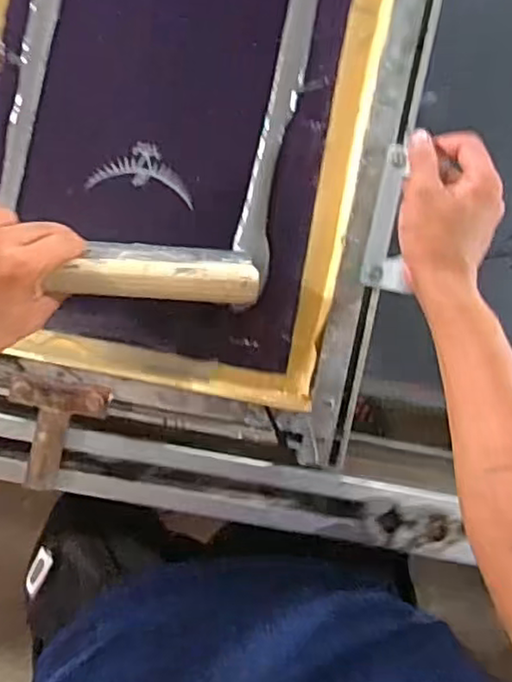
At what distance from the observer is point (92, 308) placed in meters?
0.572

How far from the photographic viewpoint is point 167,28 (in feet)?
1.758

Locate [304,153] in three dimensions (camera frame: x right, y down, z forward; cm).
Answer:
(4.1, -16.8, 55.4)

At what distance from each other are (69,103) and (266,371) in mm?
292

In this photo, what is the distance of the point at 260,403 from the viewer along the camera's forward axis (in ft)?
1.855

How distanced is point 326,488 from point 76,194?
0.334 metres

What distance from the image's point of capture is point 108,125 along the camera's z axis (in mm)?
546

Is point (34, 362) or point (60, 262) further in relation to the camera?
point (34, 362)

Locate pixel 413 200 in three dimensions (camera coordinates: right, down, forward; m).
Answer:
(0.116, -0.107, 0.476)

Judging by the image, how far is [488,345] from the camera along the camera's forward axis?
453 mm

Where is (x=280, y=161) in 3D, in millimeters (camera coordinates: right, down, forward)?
(20, -160, 554)

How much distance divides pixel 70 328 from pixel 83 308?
0.072ft

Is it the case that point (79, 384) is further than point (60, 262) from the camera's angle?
Yes

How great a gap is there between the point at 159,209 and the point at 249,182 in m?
0.083

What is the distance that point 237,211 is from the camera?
556 millimetres

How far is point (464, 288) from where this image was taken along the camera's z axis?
46.6 centimetres

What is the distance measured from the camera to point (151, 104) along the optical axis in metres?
0.545

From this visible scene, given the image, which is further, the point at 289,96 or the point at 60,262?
the point at 289,96

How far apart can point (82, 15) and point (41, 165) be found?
0.442 ft

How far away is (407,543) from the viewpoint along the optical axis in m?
0.550

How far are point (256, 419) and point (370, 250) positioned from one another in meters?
0.173
